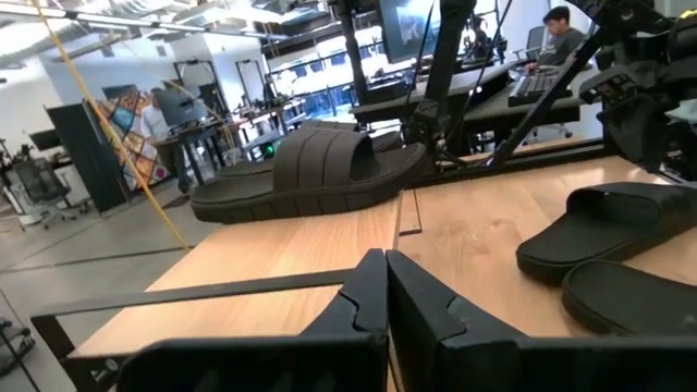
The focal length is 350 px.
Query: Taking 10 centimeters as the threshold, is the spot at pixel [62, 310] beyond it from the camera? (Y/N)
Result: Y
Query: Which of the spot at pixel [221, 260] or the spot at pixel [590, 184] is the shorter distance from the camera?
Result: spot at pixel [221, 260]
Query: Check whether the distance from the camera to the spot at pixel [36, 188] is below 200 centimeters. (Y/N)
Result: N
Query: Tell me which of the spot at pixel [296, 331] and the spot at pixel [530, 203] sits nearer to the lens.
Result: spot at pixel [296, 331]
